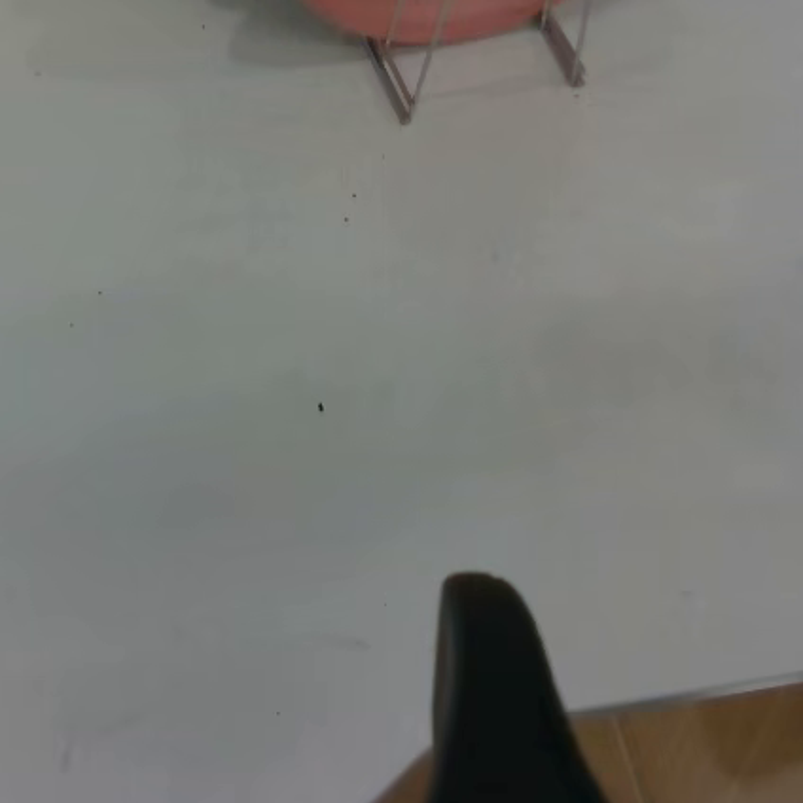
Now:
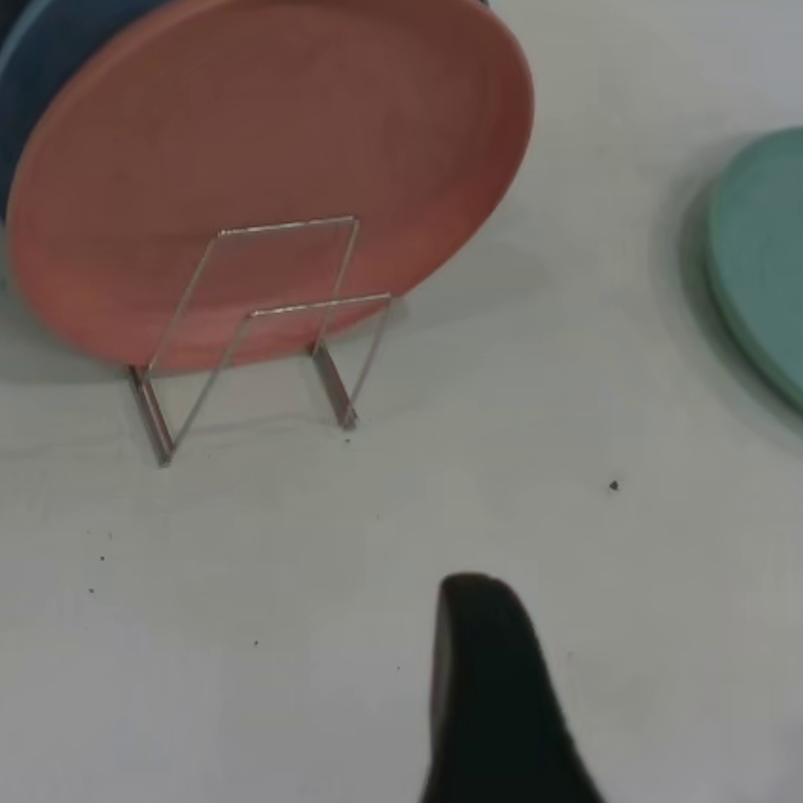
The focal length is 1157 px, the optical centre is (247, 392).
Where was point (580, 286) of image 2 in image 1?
out of view
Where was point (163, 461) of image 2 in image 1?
[404, 119]
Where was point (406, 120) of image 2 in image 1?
out of view
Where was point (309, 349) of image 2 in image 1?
[536, 21]
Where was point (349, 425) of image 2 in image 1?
[577, 81]
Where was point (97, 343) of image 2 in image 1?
[340, 14]
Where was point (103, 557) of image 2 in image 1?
[355, 196]
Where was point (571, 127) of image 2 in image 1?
out of view
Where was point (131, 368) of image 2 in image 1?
[372, 45]
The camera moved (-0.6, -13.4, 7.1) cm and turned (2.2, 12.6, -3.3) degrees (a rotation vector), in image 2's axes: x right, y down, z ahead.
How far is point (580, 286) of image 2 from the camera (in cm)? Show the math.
In image 1: out of view, so can't triangulate
Depth by eye ≈ 58.1 cm
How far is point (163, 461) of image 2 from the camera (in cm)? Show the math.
In image 1: (404, 119)
Lens distortion: small
With the camera's turn undone = (404, 119) rotated by (-2.2, -12.6, 3.3) degrees = (162, 169)
Shift in y = 169 - 461 = -292 px
Pixels from centre = 169 - 392 = -223 px
Depth = (focal length · move down - pixels from centre · move ahead) / shift = (1157 · (-13.4) - (-223) · 7.1) / (-292) = (-15503.8 - (-1583.3)) / (-292) = -13920.5 / (-292) = 47.7 cm
